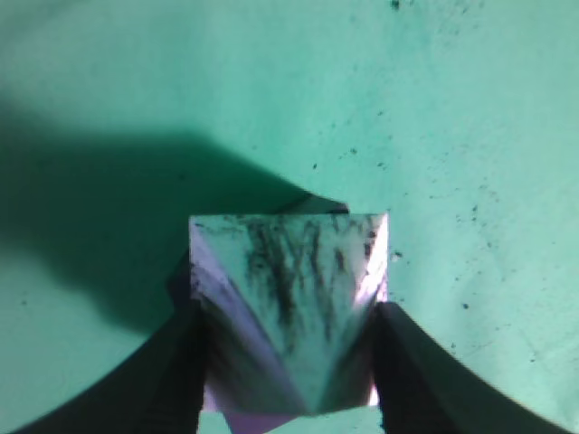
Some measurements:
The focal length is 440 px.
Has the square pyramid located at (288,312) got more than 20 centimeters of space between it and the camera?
No
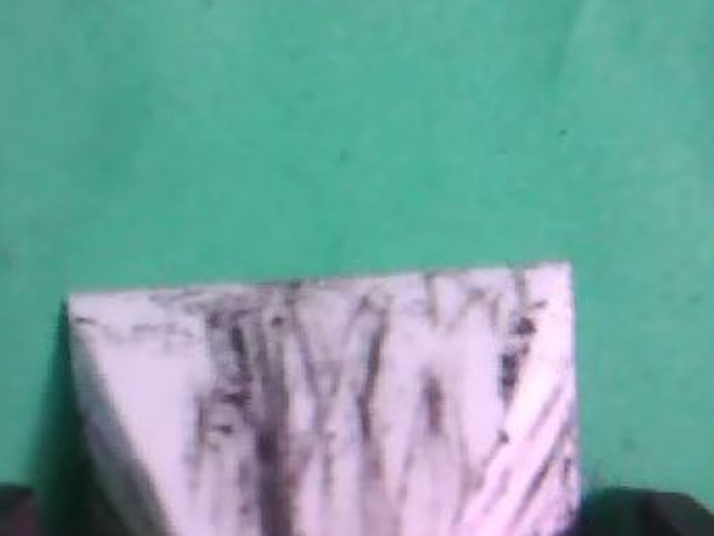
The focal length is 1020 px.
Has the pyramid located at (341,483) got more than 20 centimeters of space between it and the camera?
No
